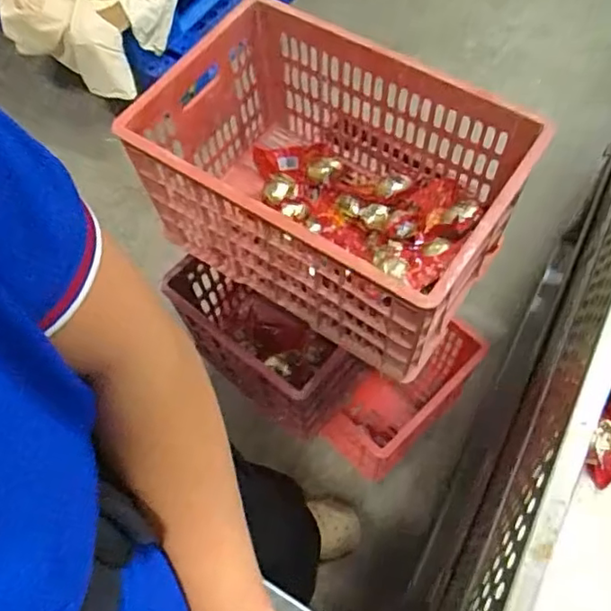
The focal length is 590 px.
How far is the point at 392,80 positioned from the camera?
31.27 inches

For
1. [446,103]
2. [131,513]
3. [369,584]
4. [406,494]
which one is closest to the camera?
[131,513]

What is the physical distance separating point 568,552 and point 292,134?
741 mm

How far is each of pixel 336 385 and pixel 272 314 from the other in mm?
203

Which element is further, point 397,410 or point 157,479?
point 397,410

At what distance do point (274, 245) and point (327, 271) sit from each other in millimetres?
79

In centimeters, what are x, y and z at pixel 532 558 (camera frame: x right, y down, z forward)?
(15.9, 17.7, 41.1)

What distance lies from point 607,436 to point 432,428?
28.30 inches

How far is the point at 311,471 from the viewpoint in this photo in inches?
49.80

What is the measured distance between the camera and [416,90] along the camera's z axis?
2.576ft

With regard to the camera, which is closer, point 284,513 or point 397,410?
point 284,513

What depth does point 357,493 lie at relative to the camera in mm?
1232

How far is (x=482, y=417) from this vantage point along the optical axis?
47.80 inches

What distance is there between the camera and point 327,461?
1.260m

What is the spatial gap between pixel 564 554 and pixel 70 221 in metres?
0.519

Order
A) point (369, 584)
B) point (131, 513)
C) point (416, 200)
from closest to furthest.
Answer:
point (131, 513) < point (416, 200) < point (369, 584)

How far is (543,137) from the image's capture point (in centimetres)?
69.5

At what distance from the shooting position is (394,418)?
130.3cm

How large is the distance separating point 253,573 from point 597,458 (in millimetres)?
357

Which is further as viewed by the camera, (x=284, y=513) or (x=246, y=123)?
(x=284, y=513)

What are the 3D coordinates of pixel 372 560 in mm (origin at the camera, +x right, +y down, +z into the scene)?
(128, 488, 1125)

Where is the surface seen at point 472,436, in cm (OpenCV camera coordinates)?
(34.3, 26.9, 120.9)

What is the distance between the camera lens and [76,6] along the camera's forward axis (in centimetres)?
143.1
